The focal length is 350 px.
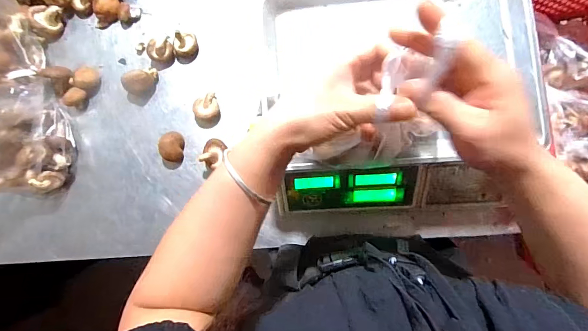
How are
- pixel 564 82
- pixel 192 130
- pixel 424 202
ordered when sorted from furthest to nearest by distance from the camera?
pixel 564 82, pixel 192 130, pixel 424 202

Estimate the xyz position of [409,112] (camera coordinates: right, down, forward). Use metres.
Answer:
(0.079, -0.037, 0.244)

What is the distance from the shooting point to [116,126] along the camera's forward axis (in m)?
0.590

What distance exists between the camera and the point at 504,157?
0.256 m

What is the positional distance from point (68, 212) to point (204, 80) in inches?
13.06

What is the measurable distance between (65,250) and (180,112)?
1.043ft

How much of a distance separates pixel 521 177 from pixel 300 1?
344 millimetres

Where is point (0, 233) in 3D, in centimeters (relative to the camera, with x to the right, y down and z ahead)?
(-54.4, 12.6, 62.1)

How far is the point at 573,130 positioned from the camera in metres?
0.648

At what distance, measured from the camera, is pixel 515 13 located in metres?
0.437

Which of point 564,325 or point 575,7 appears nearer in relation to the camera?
point 564,325

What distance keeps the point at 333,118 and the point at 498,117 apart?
112mm

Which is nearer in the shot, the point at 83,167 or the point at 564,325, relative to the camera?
the point at 564,325

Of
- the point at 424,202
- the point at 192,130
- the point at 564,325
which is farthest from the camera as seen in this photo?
the point at 192,130

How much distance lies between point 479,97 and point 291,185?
0.967 feet

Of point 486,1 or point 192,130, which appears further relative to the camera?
point 192,130

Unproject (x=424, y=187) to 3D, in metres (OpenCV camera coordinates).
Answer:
(0.179, 0.031, 0.496)

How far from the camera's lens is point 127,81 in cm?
55.2

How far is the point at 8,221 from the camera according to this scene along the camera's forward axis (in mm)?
607

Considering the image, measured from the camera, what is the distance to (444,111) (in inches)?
10.03

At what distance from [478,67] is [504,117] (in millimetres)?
39

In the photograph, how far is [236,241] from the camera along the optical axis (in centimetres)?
30.9

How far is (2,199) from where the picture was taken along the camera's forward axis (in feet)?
1.952
